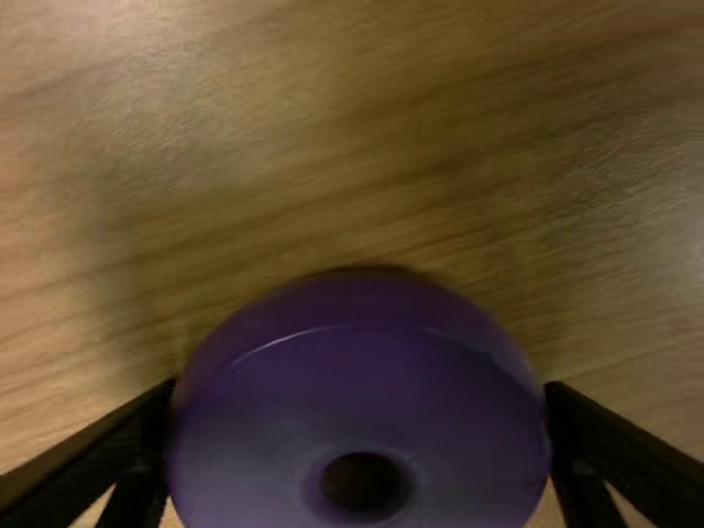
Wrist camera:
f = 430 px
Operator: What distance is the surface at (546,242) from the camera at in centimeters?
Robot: 8.4 cm
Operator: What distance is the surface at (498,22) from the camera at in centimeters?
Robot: 6.9 cm
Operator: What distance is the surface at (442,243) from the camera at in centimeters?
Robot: 8.4 cm
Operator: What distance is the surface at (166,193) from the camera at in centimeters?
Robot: 7.7 cm
